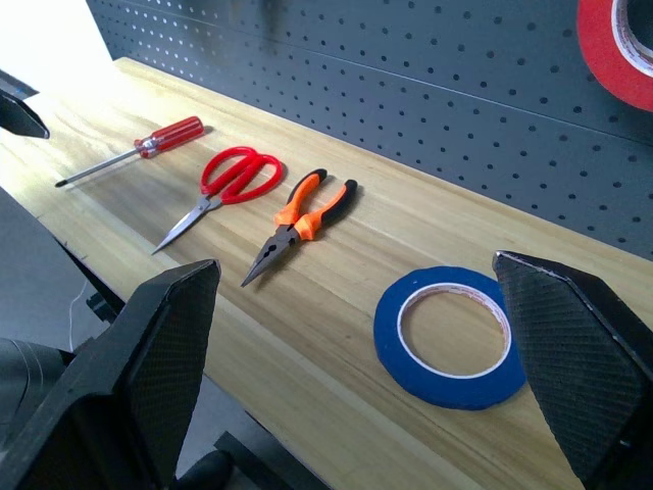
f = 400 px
how far between the spot at pixel (444, 210) and the spot at pixel (462, 30)
(A) 0.044 m
(B) 0.155 m
(C) 0.082 m
(D) 0.291 m
Answer: (B)
Distance from camera: which is greater, the spot at pixel (252, 161) or the spot at pixel (240, 248)?
(A) the spot at pixel (240, 248)
(B) the spot at pixel (252, 161)
Answer: (B)
Find out if the spot at pixel (127, 212) is farther than 0.9 m from the camera
(A) Yes
(B) No
Answer: (B)
Distance of the spot at pixel (462, 30) from the lens?
(A) 0.929 m
(B) 0.323 m
(C) 0.548 m
Answer: (B)
What distance separates the spot at pixel (307, 309) from the camera?
(A) 0.813 m
(B) 0.516 m
(C) 1.282 m
(D) 0.328 m
Answer: (D)
Depth order question: does the spot at pixel (394, 375) come after the spot at pixel (444, 210) going away from the camera?
(A) Yes
(B) No
Answer: (B)
Checking: how far is the spot at pixel (252, 161) from the spot at pixel (307, 309)?
(A) 0.211 m
(B) 0.047 m
(C) 0.100 m
(D) 0.022 m
Answer: (A)
